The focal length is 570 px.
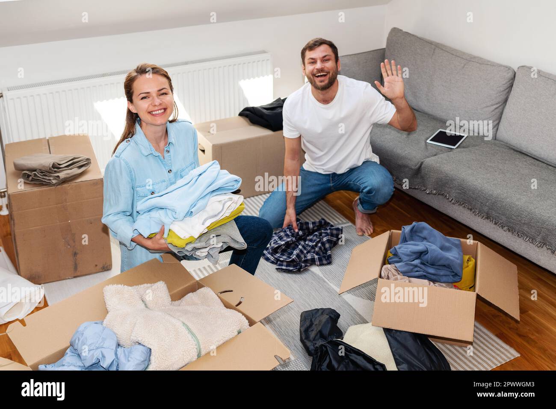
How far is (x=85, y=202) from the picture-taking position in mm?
2523

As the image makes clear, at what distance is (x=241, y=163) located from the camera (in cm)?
322

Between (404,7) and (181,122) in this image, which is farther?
(404,7)

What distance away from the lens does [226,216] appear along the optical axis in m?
1.82

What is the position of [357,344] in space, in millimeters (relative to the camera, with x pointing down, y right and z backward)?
(501, 283, -2025)

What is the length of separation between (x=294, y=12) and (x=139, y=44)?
3.39 feet

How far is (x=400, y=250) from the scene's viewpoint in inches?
87.1

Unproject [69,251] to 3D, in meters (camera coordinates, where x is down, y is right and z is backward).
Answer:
(0.22, -0.95, -2.57)

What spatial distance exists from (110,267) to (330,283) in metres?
1.04

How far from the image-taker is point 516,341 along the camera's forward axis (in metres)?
2.24

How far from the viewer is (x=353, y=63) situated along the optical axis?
11.6ft

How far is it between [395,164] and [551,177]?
29.7 inches

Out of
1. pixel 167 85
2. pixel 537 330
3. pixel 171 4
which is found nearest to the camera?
pixel 167 85

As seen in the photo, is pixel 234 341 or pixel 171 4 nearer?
pixel 234 341

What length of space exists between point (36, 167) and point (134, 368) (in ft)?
4.61

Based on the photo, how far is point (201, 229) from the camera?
1744 mm

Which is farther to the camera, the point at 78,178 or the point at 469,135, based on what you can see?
the point at 469,135

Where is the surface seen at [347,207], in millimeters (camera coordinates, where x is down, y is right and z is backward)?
(15, 397, -3223)

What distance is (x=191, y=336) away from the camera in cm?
146

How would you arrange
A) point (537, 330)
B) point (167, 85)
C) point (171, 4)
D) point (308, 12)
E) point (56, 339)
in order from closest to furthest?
1. point (56, 339)
2. point (167, 85)
3. point (537, 330)
4. point (171, 4)
5. point (308, 12)

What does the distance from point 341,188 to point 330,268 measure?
48 cm

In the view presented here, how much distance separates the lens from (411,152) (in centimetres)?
298

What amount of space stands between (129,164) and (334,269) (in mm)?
1181
